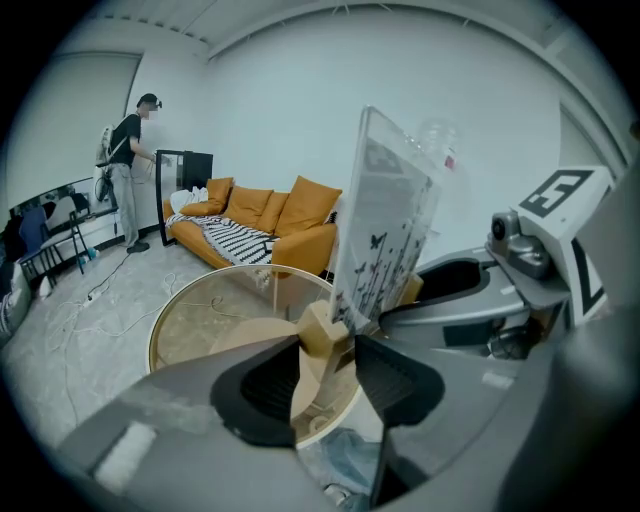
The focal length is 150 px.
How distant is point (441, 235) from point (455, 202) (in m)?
0.357

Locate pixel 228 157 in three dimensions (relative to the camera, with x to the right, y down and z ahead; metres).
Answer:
(-0.984, -1.048, 1.254)

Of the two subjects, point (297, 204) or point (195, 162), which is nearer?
point (297, 204)

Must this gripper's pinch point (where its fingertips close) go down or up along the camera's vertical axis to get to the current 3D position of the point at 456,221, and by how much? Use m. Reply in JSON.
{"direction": "up", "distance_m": 0.291}

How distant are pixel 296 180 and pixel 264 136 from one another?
1.825 ft

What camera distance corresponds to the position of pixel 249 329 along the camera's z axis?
22.06 inches

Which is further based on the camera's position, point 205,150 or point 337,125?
point 205,150

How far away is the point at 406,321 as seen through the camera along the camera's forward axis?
0.309 ft

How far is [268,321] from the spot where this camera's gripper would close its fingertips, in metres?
0.611

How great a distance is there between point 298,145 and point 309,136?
4.28 inches

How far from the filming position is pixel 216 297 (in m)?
0.478

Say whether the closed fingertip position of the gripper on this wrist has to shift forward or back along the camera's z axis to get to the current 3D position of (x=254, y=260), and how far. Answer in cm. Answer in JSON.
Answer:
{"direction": "forward", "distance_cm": 63.4}

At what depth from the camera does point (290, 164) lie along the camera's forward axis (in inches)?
41.85

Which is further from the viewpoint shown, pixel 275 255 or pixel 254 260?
pixel 254 260

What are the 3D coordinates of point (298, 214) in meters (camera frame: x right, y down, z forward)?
(-0.166, -0.294, 0.996)

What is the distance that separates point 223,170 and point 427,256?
1993mm

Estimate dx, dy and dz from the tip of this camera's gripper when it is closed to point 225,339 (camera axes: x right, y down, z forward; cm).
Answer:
(-38.9, 26.7, 37.8)

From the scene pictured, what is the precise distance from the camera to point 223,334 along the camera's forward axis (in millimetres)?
498

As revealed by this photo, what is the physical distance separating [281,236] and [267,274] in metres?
0.471

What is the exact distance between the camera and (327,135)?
0.888m

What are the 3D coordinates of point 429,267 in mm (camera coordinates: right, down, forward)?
(105, 10, 131)

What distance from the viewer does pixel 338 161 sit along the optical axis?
0.936 metres

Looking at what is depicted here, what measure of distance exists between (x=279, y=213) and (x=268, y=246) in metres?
0.331

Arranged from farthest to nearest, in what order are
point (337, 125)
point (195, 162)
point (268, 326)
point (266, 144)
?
point (195, 162) → point (266, 144) → point (337, 125) → point (268, 326)

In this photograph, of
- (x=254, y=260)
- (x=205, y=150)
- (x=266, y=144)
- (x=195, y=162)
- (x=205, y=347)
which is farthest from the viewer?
(x=205, y=150)

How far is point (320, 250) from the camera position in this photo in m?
0.963

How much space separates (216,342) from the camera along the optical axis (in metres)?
0.462
